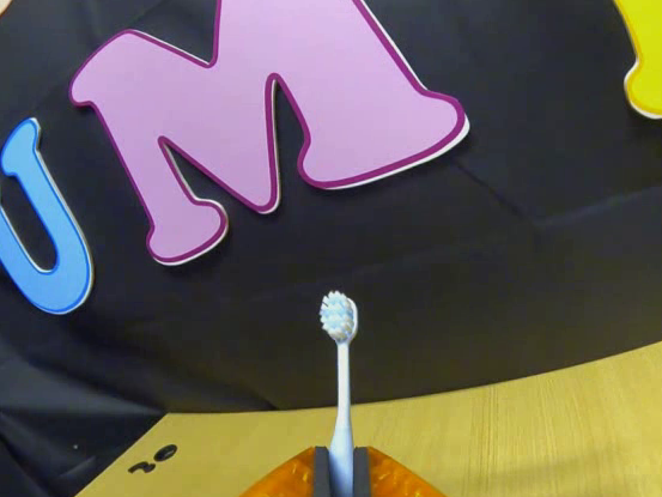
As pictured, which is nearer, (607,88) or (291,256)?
(607,88)

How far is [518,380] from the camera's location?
39.9 centimetres

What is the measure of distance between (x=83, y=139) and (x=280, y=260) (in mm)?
298

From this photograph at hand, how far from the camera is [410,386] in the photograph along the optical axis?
17.36 inches

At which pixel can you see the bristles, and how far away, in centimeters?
[338,315], 17.2 centimeters

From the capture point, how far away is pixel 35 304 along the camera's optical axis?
55.0cm

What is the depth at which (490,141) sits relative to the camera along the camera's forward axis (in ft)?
0.94

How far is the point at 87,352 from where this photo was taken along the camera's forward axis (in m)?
0.61

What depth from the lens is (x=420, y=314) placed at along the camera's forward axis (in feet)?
1.25

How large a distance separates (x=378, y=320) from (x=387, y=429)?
17.3cm

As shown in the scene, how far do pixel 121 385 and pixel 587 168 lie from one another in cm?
83.6

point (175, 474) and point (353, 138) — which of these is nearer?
point (353, 138)

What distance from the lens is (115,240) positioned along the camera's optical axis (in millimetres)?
432

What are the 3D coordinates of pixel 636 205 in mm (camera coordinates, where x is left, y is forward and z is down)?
(-274, 266, -53)

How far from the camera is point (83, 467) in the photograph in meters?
0.70

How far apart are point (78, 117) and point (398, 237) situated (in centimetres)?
40.2

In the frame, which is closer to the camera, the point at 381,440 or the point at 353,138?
the point at 353,138

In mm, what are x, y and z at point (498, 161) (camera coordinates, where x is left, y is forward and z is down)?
(-138, 292, -85)
